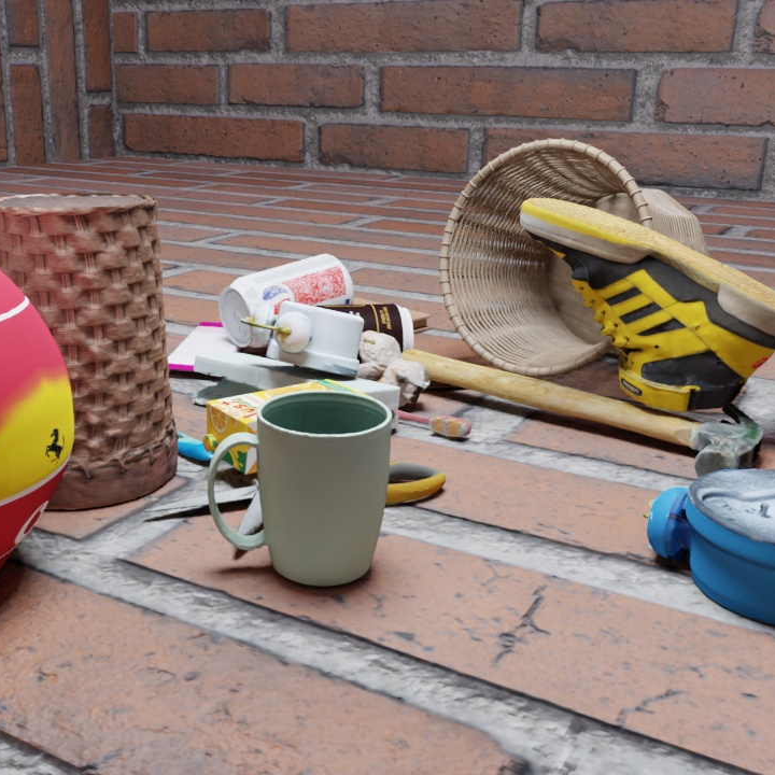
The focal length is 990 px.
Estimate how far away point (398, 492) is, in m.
0.732
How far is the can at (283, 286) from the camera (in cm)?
107.6
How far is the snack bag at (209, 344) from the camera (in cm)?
108.3
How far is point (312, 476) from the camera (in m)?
0.566
